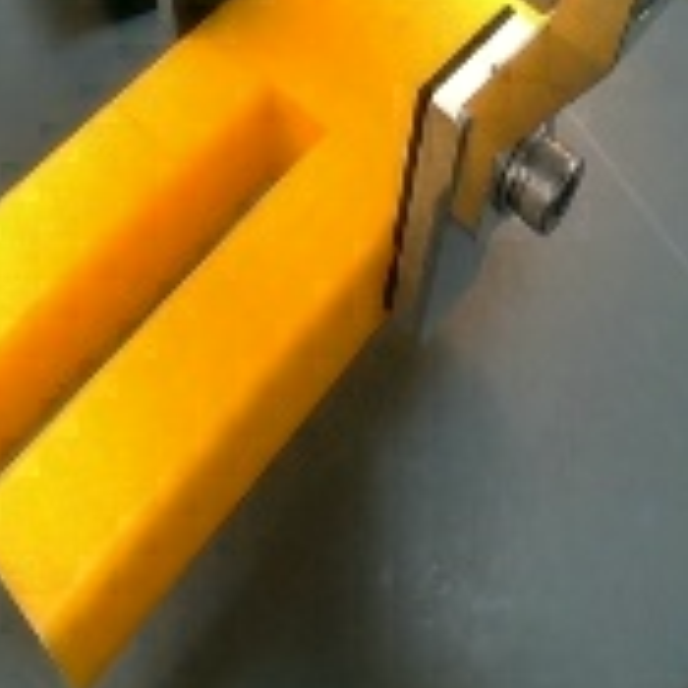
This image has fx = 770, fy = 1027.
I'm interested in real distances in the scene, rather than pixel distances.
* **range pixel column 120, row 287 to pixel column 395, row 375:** 8.9cm.
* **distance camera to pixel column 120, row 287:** 12.2cm.
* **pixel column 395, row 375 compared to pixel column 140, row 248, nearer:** Pixel column 140, row 248.
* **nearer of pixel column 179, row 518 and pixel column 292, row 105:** Pixel column 179, row 518.
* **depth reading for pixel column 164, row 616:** 16.5cm.
